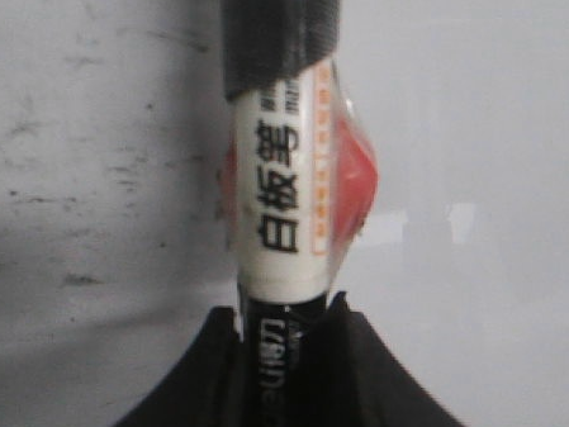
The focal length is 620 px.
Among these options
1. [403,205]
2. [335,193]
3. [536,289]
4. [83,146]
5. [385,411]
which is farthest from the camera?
[536,289]

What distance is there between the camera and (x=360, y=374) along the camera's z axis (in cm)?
8.7

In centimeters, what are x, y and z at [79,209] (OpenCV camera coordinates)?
(-4.5, -0.1, 13.8)

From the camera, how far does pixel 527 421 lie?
0.226 meters

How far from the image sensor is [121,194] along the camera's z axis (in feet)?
0.453

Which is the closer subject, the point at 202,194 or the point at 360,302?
the point at 202,194

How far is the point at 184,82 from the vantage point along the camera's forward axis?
0.127 meters

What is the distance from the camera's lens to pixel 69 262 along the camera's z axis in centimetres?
14.5

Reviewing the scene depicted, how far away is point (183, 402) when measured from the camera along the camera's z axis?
0.081m

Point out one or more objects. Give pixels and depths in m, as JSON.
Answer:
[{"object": "white marker", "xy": [287, 218], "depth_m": 0.098}]

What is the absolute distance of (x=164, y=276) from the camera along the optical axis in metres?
0.153

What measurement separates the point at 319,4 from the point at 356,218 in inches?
1.63

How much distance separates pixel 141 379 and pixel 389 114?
3.83 inches

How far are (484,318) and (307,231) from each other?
11.3cm

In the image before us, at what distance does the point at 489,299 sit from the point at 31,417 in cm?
13.6

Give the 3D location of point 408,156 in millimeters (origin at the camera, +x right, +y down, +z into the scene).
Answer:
(31, -14, 155)

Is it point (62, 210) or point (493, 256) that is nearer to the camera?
point (62, 210)

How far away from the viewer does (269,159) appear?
3.73 inches
